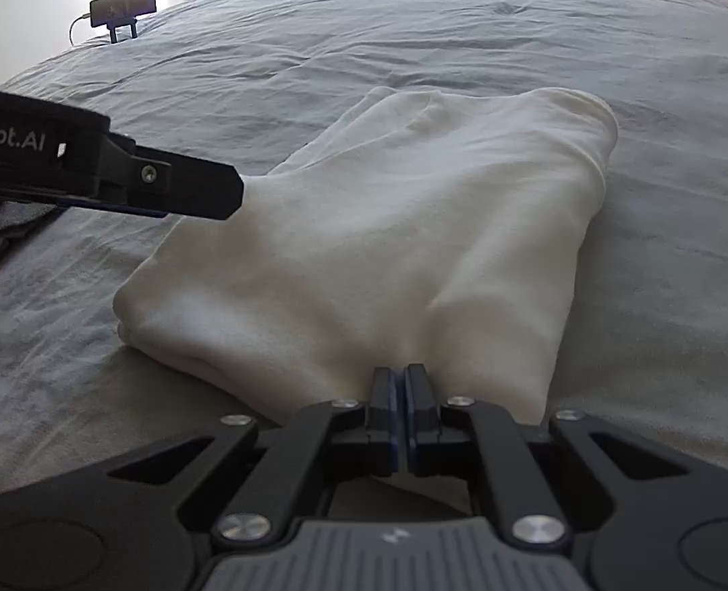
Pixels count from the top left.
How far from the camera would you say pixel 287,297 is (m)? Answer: 0.169 m
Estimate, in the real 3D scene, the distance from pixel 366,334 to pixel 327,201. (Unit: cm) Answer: 7.0 cm
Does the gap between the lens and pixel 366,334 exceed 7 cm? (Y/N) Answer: Y
